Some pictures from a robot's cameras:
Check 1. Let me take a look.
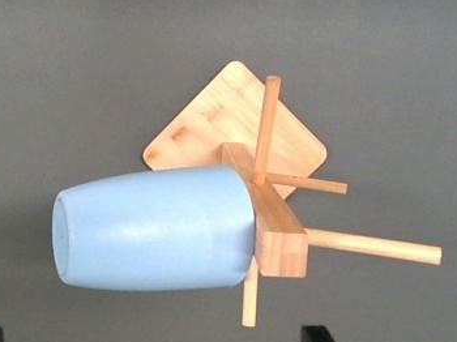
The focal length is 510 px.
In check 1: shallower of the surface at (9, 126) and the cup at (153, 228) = The cup at (153, 228)
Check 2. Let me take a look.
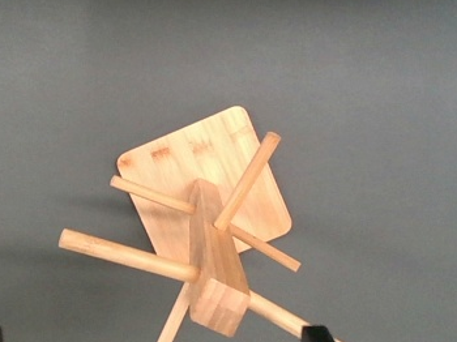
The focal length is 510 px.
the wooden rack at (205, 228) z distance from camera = 12.9 inches
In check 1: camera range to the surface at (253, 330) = 26.0 inches
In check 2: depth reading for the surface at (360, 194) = 24.4 inches
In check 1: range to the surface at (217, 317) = 25.7 inches
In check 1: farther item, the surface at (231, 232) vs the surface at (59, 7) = The surface at (59, 7)
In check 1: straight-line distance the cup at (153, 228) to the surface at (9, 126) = 15.7 inches
